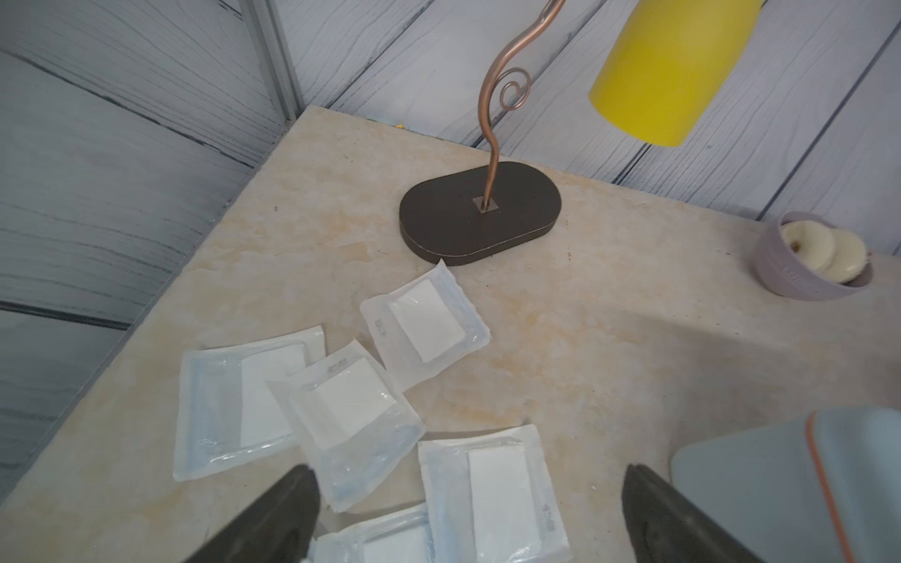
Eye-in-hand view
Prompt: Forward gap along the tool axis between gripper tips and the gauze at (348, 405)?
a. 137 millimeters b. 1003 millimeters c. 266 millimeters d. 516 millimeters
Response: a. 137 millimeters

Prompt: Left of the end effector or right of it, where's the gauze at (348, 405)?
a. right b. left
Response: b. left

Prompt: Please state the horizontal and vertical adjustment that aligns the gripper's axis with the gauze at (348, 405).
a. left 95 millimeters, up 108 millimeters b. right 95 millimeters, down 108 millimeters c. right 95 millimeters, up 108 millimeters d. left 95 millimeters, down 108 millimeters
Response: d. left 95 millimeters, down 108 millimeters

